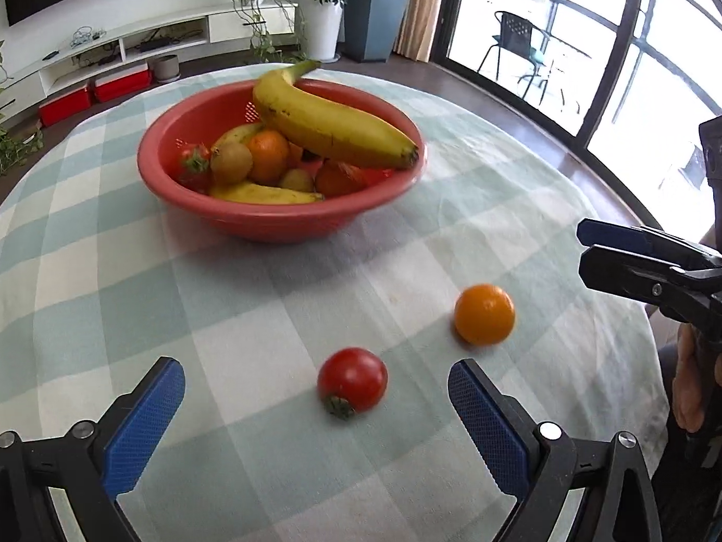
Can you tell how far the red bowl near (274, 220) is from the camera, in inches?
about 5.7 in

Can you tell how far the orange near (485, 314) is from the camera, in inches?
about 6.0 in

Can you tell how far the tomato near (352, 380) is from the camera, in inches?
about 5.2 in

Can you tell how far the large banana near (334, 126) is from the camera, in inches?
about 6.9 in

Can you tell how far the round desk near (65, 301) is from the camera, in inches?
about 6.5 in

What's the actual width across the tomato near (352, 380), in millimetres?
about 33 mm

